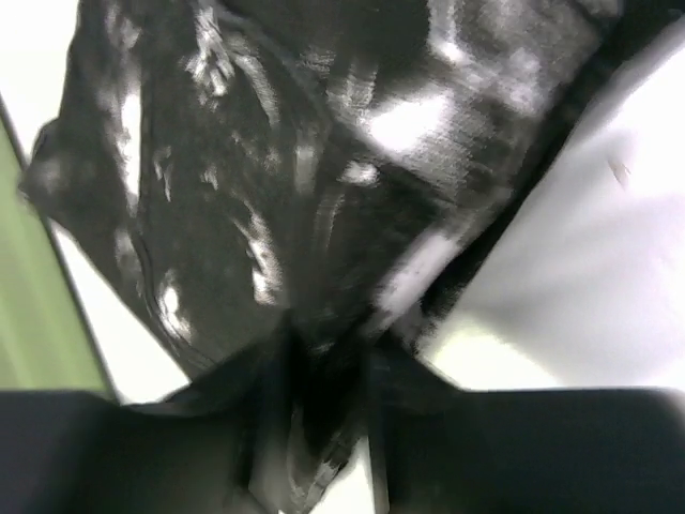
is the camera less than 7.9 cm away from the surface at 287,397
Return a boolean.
false
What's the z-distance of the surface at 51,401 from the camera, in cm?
It's 3.4 cm away.
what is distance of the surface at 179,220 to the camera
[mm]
Roughly 196 mm.
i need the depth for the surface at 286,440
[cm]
Roughly 10.9 cm from the viewpoint.
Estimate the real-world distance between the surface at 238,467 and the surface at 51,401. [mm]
That's roughly 37 mm.
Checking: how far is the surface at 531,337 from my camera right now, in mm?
I'd say 152 mm.
